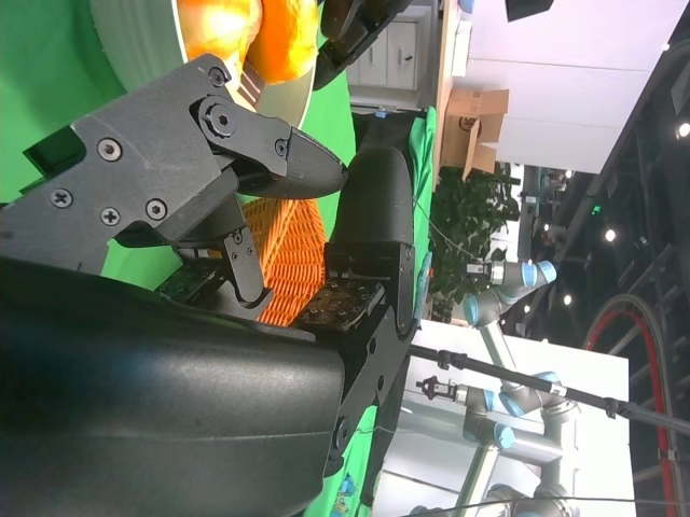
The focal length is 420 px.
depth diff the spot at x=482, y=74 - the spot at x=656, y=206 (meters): -2.03
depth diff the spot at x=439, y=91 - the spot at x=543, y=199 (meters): -3.55
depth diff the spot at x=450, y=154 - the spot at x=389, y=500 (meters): 0.64
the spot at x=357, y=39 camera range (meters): 0.38
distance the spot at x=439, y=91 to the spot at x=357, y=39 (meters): 1.71
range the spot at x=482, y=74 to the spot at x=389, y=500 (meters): 2.11
